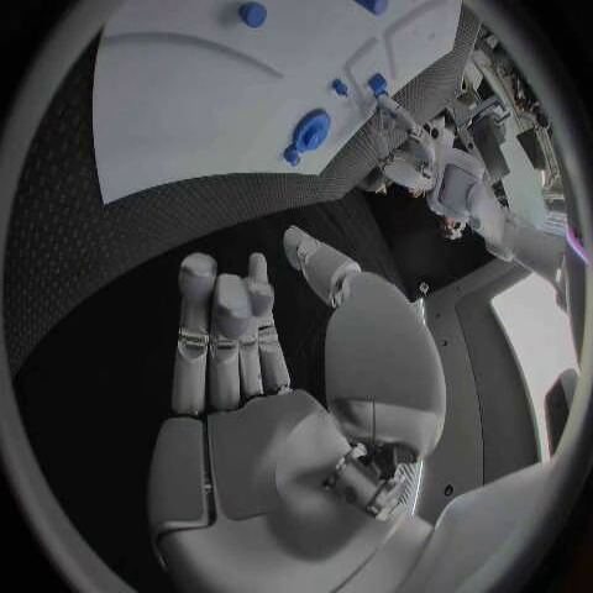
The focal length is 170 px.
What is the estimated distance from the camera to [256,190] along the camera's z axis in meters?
0.26

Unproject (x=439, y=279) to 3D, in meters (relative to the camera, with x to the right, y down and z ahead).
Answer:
(4.160, -0.361, 3.606)

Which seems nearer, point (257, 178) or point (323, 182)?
point (257, 178)

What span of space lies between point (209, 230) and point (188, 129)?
163 mm

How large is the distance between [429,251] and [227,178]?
5093mm

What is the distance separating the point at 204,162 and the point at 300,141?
5.07 inches

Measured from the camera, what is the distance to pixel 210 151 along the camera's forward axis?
5.10 inches

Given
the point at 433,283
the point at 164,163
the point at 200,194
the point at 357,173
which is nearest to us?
the point at 164,163

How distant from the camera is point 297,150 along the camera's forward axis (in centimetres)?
20.3

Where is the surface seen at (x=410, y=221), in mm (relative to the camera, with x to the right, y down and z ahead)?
(3079, -1534, 3507)

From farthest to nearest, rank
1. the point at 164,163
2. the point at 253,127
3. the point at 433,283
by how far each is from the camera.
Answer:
1. the point at 433,283
2. the point at 253,127
3. the point at 164,163

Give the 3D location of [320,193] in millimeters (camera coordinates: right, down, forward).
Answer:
(95, -268, 501)

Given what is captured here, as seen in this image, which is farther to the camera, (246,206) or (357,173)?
(357,173)

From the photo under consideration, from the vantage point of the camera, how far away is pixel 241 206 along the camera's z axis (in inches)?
10.53

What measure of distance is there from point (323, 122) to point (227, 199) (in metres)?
0.16

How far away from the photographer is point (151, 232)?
0.501 feet

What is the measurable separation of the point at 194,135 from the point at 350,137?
312 millimetres

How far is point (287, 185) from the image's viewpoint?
12.42 inches

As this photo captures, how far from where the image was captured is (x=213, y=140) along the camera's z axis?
121mm

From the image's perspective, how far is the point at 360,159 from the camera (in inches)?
17.04

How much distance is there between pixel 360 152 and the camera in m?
0.38

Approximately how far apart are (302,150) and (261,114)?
0.304 feet

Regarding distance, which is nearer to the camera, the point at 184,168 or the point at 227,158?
the point at 184,168
